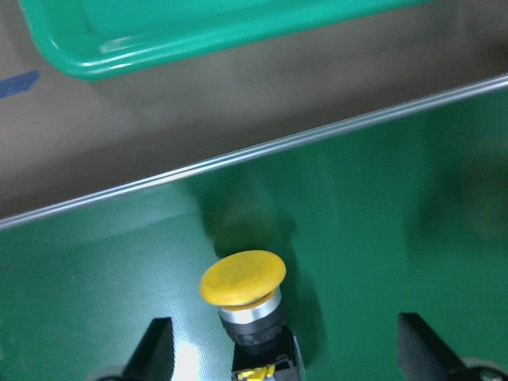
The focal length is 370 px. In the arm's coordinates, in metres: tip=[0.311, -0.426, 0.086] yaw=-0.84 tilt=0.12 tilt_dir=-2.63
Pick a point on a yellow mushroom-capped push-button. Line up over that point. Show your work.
Yellow mushroom-capped push-button: at (240, 279)
Spot straight below the gripper: (281, 307)
Error right in the picture ~ -0.019 m
Error up in the picture ~ 0.017 m
Picture right, in the arm's axes = (cos(yaw), sin(yaw)) = (cos(-0.84), sin(-0.84)) = (0.667, -0.745)
Picture up, in the arm's axes = (-sin(yaw), cos(yaw)) = (0.745, 0.667)
Move = error right * picture right + error up * picture up = -0.019 * (0.667, -0.745) + 0.017 * (0.745, 0.667) = (0.000, 0.025) m
New position = tip + move = (0.311, -0.426) + (0.000, 0.025) = (0.311, -0.401) m
Length of the move = sqrt(0.000**2 + 0.025**2) = 0.025 m
Lined up already (within 0.02 m)? 0.025 >= 0.02, so no
